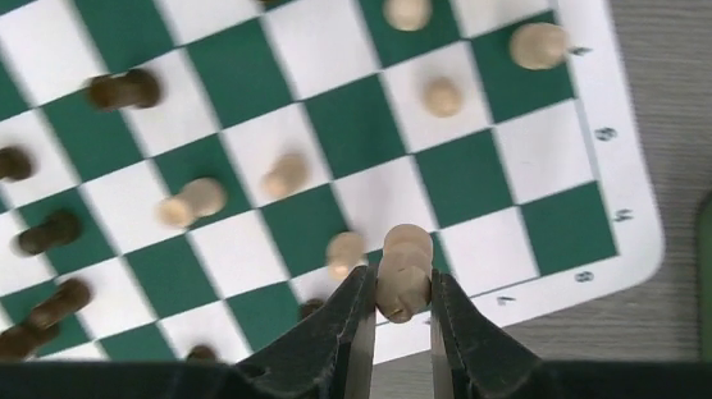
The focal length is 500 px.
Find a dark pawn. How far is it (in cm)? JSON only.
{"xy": [60, 228], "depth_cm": 22.3}
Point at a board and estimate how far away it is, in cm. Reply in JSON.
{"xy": [528, 186], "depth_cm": 22.1}
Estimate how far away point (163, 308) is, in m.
0.25
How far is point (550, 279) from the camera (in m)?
0.23
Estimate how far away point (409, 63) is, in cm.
20.6
